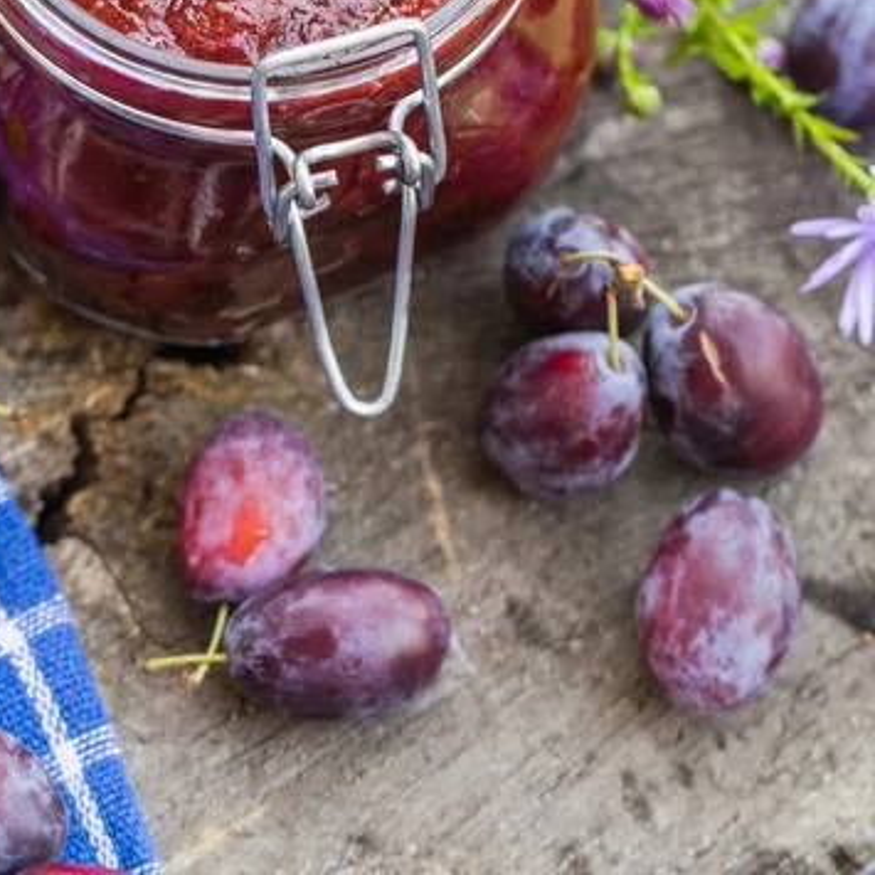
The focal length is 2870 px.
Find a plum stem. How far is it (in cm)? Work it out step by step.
Pixel: (629, 277)
Opposite edges: (580, 250), (686, 311)
Size in pixels = sqrt((686 - 580)^2 + (311 - 250)^2) = 122 px
Physical size: about 2.0 cm
Depth = focal length * physical size / size in pixels = 2870 * 2.0 / 122 = 47.0 cm
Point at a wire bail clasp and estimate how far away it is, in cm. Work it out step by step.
Pixel: (321, 181)
Opposite edges: (351, 33), (356, 412)
Size in pixels = sqrt((356 - 351)^2 + (412 - 33)^2) = 379 px
Physical size: about 5.7 cm
Depth = focal length * physical size / size in pixels = 2870 * 5.7 / 379 = 43.2 cm
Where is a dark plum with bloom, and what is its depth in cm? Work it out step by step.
Pixel: (718, 602)
Opposite edges: (698, 708), (738, 494)
Size in pixels = sqrt((738 - 698)^2 + (708 - 494)^2) = 218 px
Physical size: about 3.6 cm
Depth = focal length * physical size / size in pixels = 2870 * 3.6 / 218 = 47.4 cm
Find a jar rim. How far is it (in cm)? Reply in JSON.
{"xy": [92, 30], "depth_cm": 43.1}
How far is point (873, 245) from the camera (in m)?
0.48
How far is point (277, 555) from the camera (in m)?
0.48
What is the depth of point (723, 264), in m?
0.53
